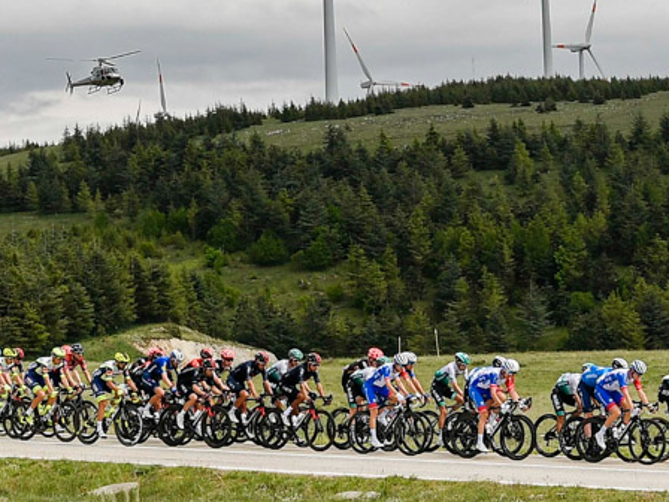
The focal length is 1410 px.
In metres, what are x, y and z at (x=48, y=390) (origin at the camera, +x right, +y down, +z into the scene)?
(-6.98, 3.42, 34.33)

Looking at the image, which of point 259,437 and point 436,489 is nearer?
point 436,489

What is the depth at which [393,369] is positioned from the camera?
29893 mm

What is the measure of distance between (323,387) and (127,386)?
28.2 meters

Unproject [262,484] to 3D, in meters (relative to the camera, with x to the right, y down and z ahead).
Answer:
(-1.24, 4.01, 24.05)

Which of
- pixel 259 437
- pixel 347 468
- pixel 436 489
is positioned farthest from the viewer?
pixel 259 437

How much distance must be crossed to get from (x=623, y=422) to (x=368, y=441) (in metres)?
5.79

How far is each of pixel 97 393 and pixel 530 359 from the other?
40426 mm

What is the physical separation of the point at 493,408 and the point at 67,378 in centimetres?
1146

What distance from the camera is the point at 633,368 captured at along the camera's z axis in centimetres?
2646

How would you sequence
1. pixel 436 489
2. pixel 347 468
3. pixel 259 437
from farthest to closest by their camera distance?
pixel 259 437
pixel 347 468
pixel 436 489

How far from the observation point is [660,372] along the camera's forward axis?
58739 millimetres

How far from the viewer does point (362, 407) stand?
30.1m

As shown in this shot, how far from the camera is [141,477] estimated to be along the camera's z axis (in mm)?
25330

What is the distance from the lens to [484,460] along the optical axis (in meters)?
27.7

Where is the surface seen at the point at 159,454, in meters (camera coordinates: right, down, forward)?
(-3.76, 4.38, 30.12)

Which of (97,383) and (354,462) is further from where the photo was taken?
(97,383)

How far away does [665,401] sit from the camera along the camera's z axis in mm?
26212

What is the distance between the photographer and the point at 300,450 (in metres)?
31.2

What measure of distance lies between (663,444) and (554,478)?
338 centimetres

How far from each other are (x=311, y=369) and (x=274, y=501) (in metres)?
8.33

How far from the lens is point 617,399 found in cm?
2654
